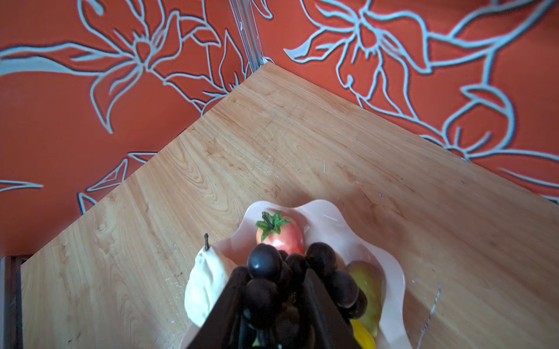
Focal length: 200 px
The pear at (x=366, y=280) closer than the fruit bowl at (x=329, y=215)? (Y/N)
Y
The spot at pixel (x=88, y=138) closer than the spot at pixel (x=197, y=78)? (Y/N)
Y
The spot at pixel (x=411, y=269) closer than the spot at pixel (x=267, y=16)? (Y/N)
Y
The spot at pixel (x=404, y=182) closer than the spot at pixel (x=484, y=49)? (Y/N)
N
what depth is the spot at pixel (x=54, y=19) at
312 mm
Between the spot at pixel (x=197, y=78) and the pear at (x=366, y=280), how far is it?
529 mm
